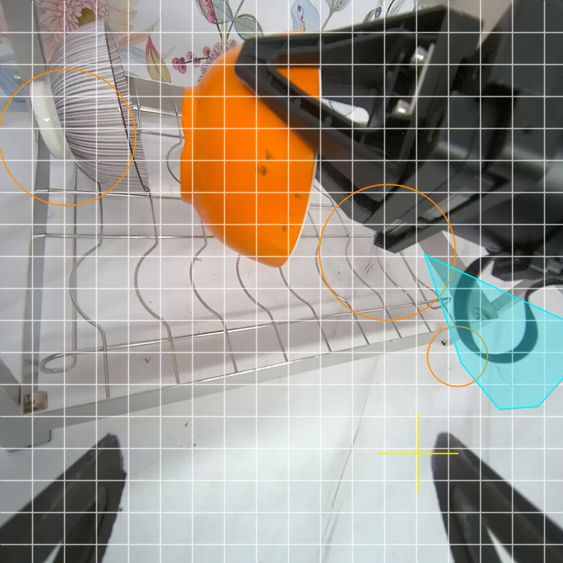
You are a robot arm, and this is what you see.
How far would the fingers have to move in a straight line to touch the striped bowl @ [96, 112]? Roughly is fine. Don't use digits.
Twenty-one centimetres
